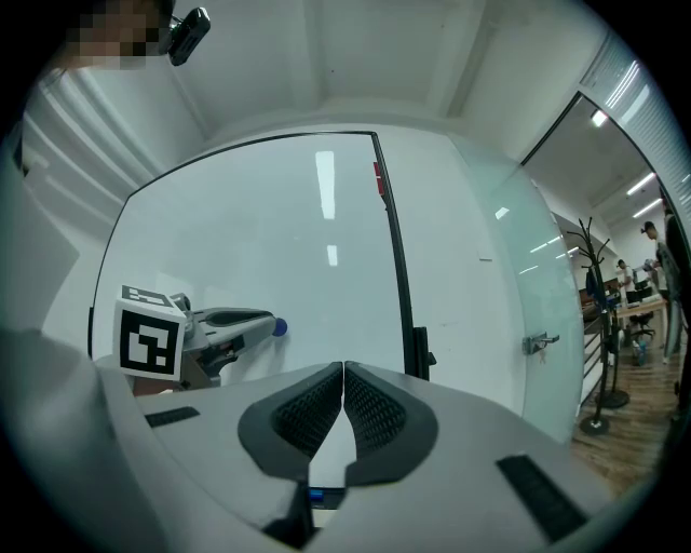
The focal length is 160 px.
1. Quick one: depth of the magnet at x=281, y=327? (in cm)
roughly 24.4 centimetres
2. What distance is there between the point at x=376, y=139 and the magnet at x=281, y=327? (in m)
roughly 0.563 metres
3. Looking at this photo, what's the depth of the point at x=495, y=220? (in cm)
roughly 70.3 centimetres
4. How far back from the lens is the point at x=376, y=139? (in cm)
roughly 40.8 centimetres
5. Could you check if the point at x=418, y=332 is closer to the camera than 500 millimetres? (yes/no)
yes
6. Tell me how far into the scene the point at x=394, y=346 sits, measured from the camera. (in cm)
roughly 25.5 centimetres
